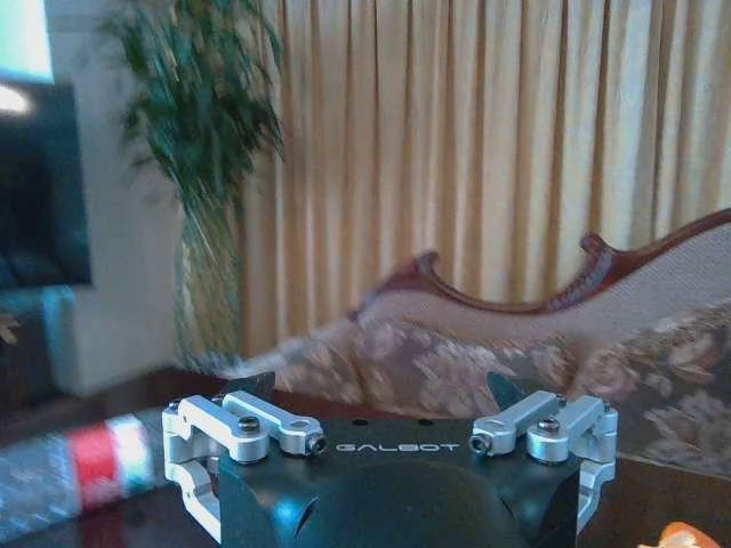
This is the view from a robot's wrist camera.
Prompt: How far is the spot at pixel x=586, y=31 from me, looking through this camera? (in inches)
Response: 72.8

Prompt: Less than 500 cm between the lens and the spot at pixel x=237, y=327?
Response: Yes

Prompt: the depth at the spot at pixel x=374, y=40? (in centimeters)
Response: 225.7

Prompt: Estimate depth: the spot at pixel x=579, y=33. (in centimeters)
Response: 186.6

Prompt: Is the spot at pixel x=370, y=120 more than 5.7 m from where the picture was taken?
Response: No

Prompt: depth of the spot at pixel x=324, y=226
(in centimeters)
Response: 251.8

